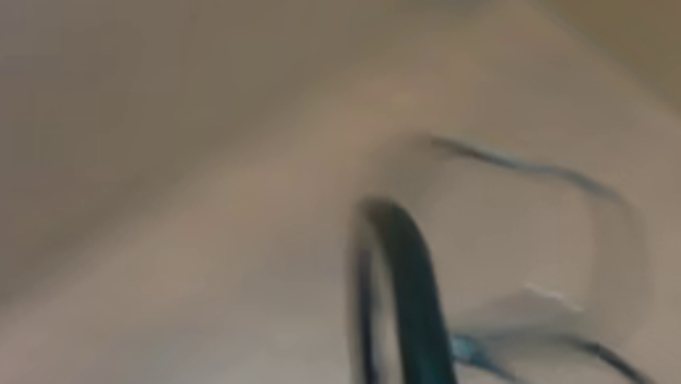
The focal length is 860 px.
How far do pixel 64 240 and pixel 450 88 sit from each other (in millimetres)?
297

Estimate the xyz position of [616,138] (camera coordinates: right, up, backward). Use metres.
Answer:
(0.207, 0.042, -0.624)

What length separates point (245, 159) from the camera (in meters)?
0.665

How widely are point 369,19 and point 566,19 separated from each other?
0.164 metres

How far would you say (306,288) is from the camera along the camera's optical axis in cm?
60.0

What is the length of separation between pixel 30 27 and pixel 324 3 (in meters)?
0.197

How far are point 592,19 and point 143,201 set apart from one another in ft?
1.196

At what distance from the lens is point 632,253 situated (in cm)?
57.0

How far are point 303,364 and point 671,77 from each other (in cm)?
34.2

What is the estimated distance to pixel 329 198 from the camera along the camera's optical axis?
2.087 ft

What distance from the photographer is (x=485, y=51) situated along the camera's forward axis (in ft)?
2.262

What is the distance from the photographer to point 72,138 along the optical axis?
56.4 cm

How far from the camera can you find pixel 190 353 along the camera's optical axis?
0.587m

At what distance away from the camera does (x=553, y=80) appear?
0.663 m

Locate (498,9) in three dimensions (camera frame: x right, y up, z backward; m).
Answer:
(0.131, 0.149, -0.710)

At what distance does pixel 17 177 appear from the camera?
55.8 cm

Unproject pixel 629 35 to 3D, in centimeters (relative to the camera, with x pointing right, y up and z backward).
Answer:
(22.0, 12.1, -63.9)

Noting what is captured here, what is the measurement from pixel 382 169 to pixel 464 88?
0.313ft

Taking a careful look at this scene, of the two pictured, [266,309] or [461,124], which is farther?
[461,124]
